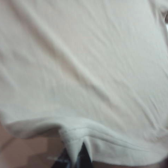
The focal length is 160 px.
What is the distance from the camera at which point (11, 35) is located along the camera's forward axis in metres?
0.189

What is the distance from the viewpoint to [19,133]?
16.4 centimetres

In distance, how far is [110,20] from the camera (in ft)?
1.056

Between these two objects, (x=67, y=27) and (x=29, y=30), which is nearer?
(x=29, y=30)

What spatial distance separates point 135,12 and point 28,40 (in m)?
0.305

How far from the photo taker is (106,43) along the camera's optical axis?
0.291 meters

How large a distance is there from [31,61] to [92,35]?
0.127 m

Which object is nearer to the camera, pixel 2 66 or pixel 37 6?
pixel 2 66

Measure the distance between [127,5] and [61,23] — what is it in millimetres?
220

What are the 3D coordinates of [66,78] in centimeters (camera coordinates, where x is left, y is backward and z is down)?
(2.3, -20.9, -0.7)

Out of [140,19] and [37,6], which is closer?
[37,6]

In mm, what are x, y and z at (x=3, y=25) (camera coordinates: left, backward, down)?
(91, -186, -67)

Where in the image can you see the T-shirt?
(116, 138)

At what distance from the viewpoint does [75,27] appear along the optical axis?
25.7 cm

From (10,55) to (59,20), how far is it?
9.4 cm

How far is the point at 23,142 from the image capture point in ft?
0.552

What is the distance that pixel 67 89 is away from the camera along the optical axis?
20.4 centimetres

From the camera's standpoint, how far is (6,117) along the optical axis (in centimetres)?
16.2
